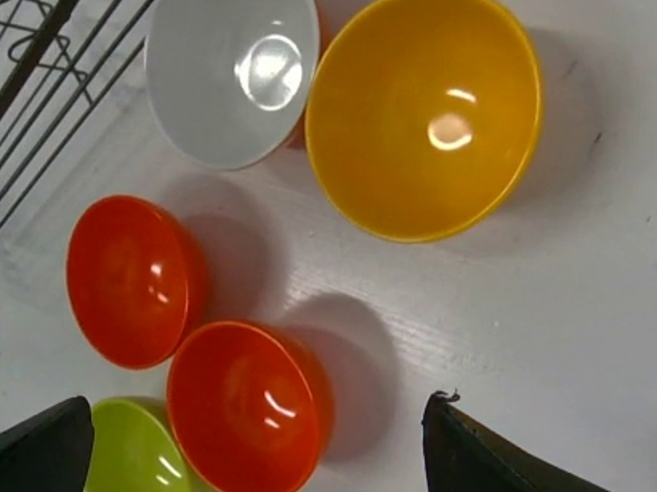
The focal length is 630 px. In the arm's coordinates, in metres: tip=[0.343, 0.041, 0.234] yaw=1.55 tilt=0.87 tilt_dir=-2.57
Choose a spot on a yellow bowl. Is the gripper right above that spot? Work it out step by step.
Yellow bowl: at (427, 96)
Where the gripper would land: (506, 305)
Error right in the picture ≈ -0.038 m
Error up in the picture ≈ 0.104 m
Picture right, in the arm's axes = (cos(yaw), sin(yaw)) = (cos(1.55), sin(1.55)) = (0.021, 1.000)
Picture up, in the arm's axes = (-sin(yaw), cos(yaw)) = (-1.000, 0.021)
Move = error right × picture right + error up × picture up = -0.038 × (0.021, 1.000) + 0.104 × (-1.000, 0.021) = (-0.105, -0.036) m
Target = tip + move = (0.343, 0.041) + (-0.105, -0.036) = (0.238, 0.005) m
Distance to move = √((-0.105)² + (-0.036)²) = 0.111 m
Lined up (within 0.02 m)? 0.111 ≥ 0.02, so no
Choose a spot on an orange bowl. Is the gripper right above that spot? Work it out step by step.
Orange bowl: at (133, 270)
Where the gripper would land: (506, 305)
Error right in the picture ≈ -0.247 m
Error up in the picture ≈ 0.009 m
Picture right, in the arm's axes = (cos(yaw), sin(yaw)) = (cos(1.55), sin(1.55)) = (0.021, 1.000)
Picture up, in the arm's axes = (-sin(yaw), cos(yaw)) = (-1.000, 0.021)
Move = error right × picture right + error up × picture up = -0.247 × (0.021, 1.000) + 0.009 × (-1.000, 0.021) = (-0.014, -0.247) m
Target = tip + move = (0.343, 0.041) + (-0.014, -0.247) = (0.329, -0.206) m
Distance to move = √((-0.014)² + (-0.247)²) = 0.247 m
Lined up (within 0.02 m)? 0.247 ≥ 0.02, so no
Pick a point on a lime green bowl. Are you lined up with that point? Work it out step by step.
Lime green bowl: at (141, 491)
Where the gripper would land: (506, 305)
Error right in the picture ≈ -0.245 m
Error up in the picture ≈ -0.155 m
Picture right, in the arm's axes = (cos(yaw), sin(yaw)) = (cos(1.55), sin(1.55)) = (0.021, 1.000)
Picture up, in the arm's axes = (-sin(yaw), cos(yaw)) = (-1.000, 0.021)
Move = error right × picture right + error up × picture up = -0.245 × (0.021, 1.000) + (-0.155) × (-1.000, 0.021) = (0.150, -0.248) m
Target = tip + move = (0.343, 0.041) + (0.150, -0.248) = (0.493, -0.207) m
Distance to move = √(0.150² + (-0.248)²) = 0.290 m
Lined up (within 0.02 m)? 0.290 ≥ 0.02, so no
